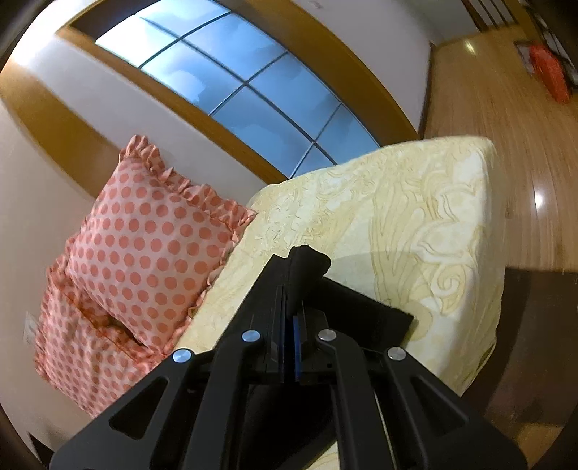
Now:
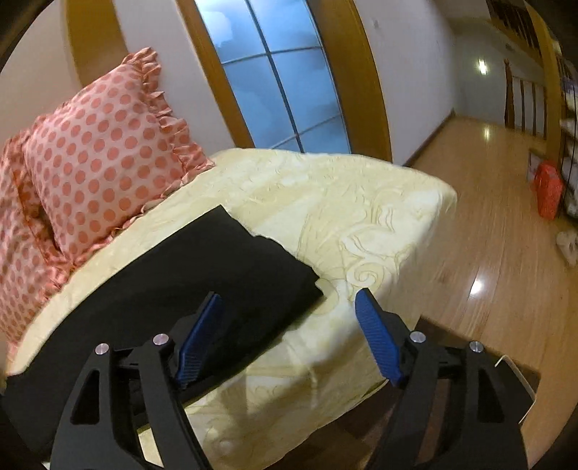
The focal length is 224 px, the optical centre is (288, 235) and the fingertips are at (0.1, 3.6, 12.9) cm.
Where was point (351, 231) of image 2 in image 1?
[418, 238]
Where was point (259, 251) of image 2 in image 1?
[348, 300]
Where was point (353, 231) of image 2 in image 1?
[420, 237]
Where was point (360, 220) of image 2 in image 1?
[421, 221]
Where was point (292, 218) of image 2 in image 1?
[356, 245]
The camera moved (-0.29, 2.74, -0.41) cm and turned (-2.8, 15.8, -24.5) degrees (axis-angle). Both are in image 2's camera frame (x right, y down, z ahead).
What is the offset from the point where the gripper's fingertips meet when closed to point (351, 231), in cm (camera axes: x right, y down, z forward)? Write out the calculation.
In image 1: (418, 238)
Lens distortion: too large to triangulate
Estimated depth ≈ 16.5 cm
Right of the camera = (x - centre x) * depth / focal length = (351 - 288) * 16.5 / 224 = 4.6 cm
Down from the camera = (y - centre y) * depth / focal length = (231 - 235) * 16.5 / 224 = -0.3 cm
From the fingertips = (right, down, depth) - fingertips = (4.6, -0.3, 16.5) - (0.1, 3.6, 12.9) = (4.5, -3.9, 3.6) cm
Is that point where the fingertips would close? no
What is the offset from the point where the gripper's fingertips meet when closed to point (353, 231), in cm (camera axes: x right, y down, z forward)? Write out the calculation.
In image 1: (420, 237)
Lens distortion: too large to triangulate
Estimated depth ≈ 16.4 cm
Right of the camera = (x - centre x) * depth / focal length = (353 - 288) * 16.4 / 224 = 4.8 cm
Down from the camera = (y - centre y) * depth / focal length = (231 - 235) * 16.4 / 224 = -0.3 cm
From the fingertips = (right, down, depth) - fingertips = (4.8, -0.3, 16.4) - (0.1, 3.6, 12.9) = (4.7, -3.9, 3.5) cm
Is that point where the fingertips would close? no
